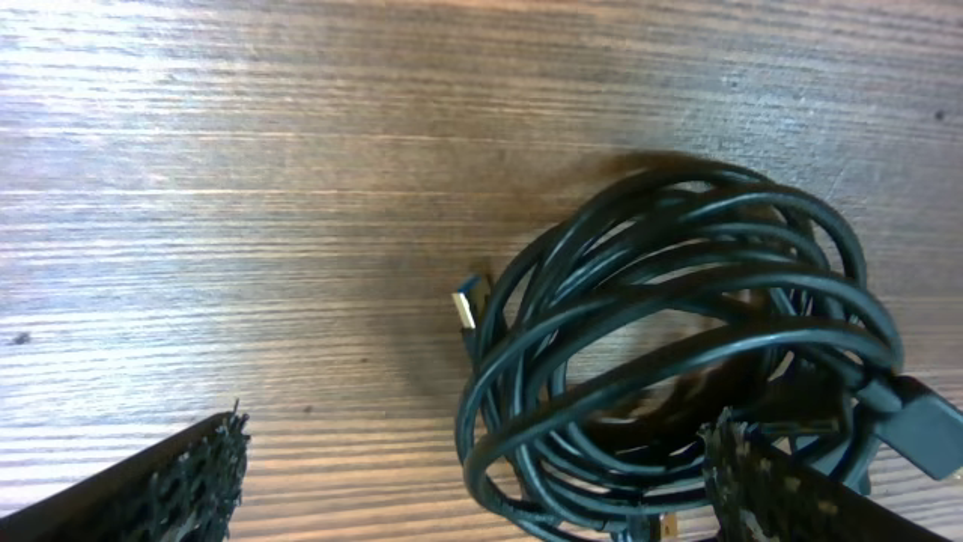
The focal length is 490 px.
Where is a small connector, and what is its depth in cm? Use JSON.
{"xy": [470, 298], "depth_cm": 15.0}
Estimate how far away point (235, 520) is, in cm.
17.3
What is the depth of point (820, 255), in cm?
14.8
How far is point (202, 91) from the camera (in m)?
0.117
